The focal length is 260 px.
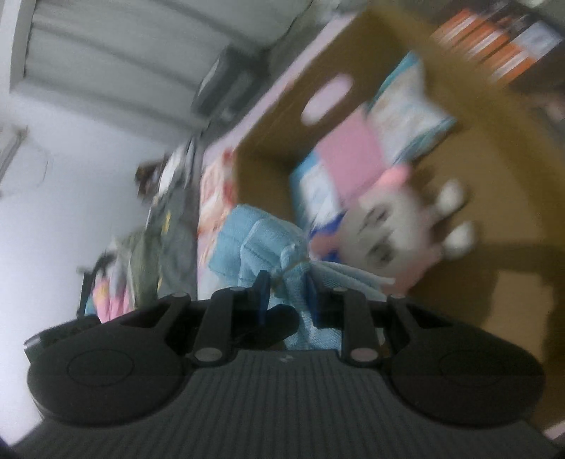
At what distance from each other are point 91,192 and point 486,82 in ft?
10.745

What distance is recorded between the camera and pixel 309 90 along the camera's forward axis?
1.061 ft

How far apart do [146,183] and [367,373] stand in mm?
3201

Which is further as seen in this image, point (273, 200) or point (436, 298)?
point (273, 200)

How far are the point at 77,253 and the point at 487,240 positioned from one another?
3046 millimetres

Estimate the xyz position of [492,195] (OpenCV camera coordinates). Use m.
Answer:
(0.196, -0.021, 0.197)

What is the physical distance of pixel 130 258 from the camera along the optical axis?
908 millimetres

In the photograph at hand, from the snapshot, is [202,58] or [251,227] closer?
[251,227]

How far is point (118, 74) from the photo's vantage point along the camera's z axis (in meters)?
1.953

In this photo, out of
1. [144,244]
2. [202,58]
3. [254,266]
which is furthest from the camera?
[202,58]

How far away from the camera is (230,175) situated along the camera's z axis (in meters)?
0.610

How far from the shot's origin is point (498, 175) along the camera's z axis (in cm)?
19.4

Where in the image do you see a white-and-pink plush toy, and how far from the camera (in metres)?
(396, 226), 0.211 metres

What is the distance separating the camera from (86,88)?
196.9 centimetres

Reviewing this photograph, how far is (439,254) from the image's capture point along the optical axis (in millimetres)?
224

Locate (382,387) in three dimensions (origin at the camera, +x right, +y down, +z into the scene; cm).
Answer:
(2.0, 3.7, 4.5)

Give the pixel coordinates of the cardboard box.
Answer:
(477, 117)

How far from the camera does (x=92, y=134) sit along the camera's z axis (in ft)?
7.280

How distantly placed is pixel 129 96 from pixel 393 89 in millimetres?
2909
